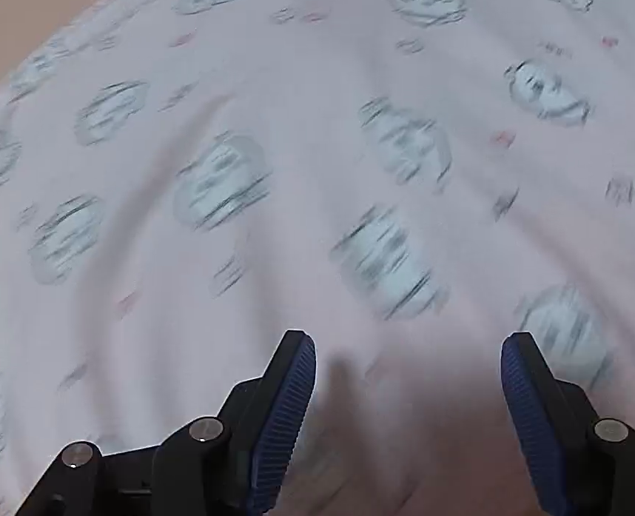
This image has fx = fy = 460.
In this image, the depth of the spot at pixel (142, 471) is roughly 3.0 in.
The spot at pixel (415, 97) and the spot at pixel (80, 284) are 7.0 in apart.
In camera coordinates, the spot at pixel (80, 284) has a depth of 7.5 in.
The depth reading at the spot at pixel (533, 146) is 7.4 in.
